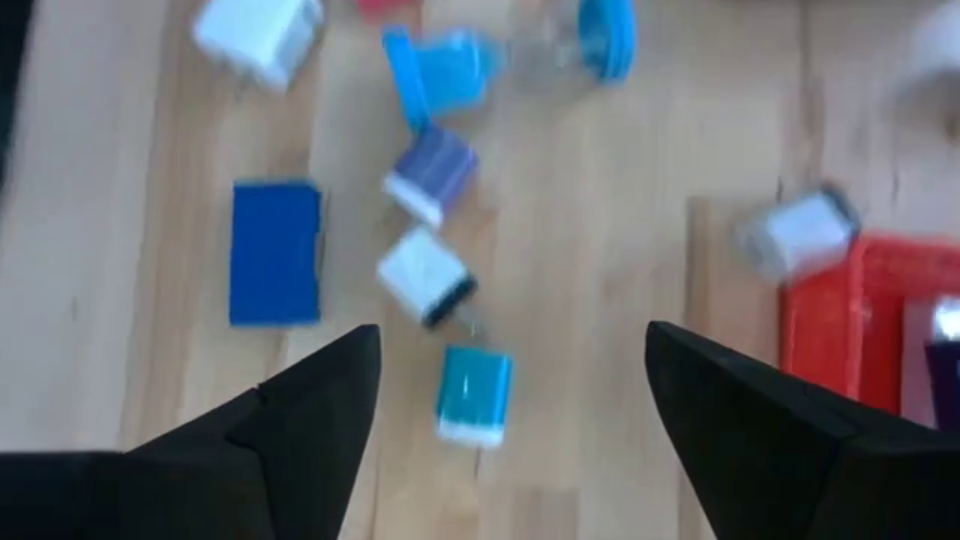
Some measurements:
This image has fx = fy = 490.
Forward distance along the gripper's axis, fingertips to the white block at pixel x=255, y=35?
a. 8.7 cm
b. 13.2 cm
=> b.
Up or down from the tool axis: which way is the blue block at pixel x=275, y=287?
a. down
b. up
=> a.
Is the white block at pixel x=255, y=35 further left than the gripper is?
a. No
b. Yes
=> b.
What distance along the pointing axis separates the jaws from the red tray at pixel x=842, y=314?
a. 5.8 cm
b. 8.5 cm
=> a.
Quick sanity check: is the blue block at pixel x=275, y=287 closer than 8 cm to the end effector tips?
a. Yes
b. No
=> b.
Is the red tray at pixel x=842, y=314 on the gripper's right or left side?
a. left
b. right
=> b.
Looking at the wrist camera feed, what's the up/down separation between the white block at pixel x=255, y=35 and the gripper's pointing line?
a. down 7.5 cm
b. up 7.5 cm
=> b.
